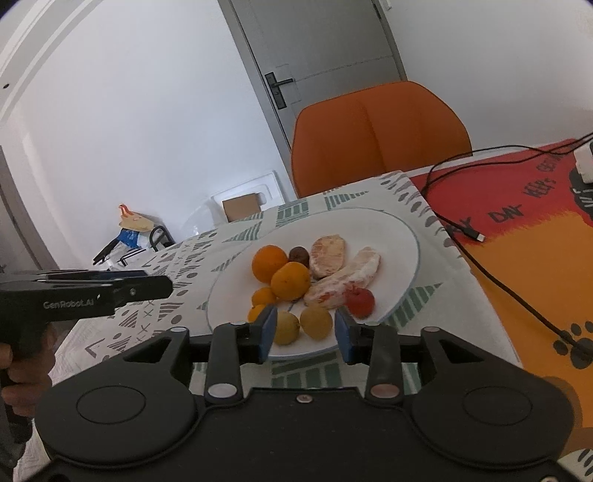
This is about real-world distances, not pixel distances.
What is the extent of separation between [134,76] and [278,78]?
100.8cm

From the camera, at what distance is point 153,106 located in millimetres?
1464

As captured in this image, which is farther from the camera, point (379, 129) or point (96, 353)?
point (379, 129)

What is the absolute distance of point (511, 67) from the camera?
510 mm

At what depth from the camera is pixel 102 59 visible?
1.235 meters

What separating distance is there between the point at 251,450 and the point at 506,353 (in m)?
0.172

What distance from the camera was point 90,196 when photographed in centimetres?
176.0

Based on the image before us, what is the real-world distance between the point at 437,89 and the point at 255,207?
1.288m

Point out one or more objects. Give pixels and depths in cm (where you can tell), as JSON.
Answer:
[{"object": "dark brown fruit", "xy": [299, 255]}, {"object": "red fruit", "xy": [359, 300], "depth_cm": 21.6}, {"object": "adjoining red-and-orange cloth", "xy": [519, 230], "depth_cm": 24.0}, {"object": "black cable", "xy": [487, 274]}]

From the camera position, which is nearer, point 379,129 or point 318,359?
point 318,359

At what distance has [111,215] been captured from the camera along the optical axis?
1.853 meters

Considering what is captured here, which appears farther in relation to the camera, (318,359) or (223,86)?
(223,86)

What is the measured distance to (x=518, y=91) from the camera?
0.537 m

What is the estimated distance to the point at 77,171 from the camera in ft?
5.394

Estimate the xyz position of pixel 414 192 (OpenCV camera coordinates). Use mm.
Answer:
(147, -71, 349)

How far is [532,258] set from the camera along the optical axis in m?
0.203

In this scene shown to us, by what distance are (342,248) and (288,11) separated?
5.384 feet

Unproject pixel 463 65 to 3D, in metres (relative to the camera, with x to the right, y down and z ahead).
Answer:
(0.604, -0.691, 0.761)
